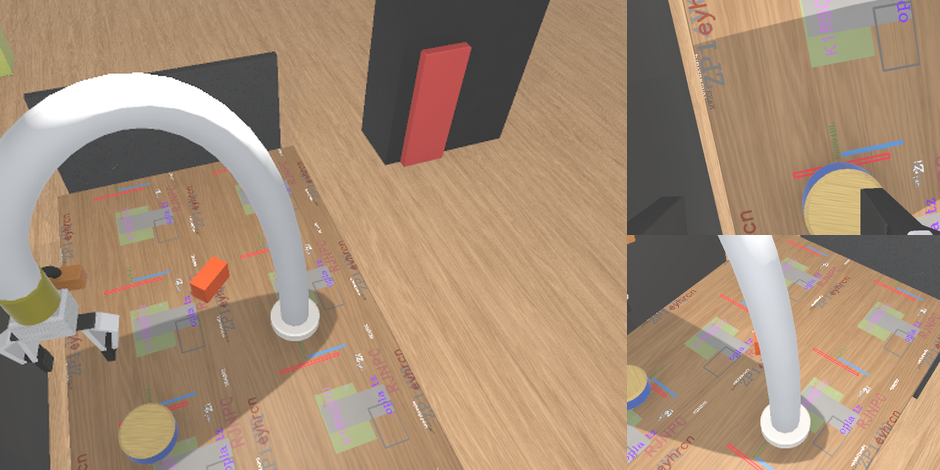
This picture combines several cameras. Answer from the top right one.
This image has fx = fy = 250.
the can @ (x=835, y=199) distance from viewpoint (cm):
23.5
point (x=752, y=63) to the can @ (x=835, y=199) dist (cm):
16.1
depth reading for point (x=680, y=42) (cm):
85.8
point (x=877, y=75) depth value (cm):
26.0
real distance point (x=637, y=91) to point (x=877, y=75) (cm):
52.7
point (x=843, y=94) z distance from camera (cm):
26.2
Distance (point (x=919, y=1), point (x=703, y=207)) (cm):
78.2
